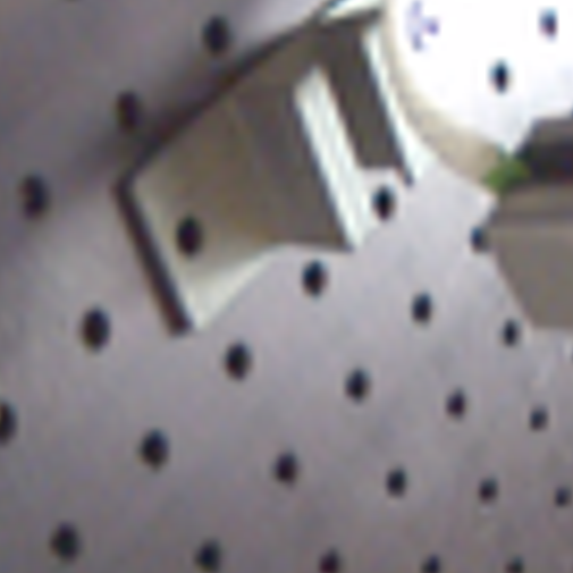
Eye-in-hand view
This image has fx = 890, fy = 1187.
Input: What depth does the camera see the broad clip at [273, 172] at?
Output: 188 mm.
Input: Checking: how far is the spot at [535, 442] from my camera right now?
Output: 254 mm.
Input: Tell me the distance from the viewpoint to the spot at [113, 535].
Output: 185 mm.
